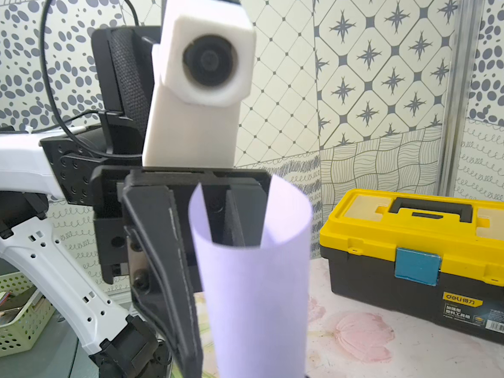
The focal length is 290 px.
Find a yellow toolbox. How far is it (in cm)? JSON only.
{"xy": [461, 263], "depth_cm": 44.3}
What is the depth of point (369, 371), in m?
0.488
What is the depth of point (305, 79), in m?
0.617
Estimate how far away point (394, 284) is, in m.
0.537
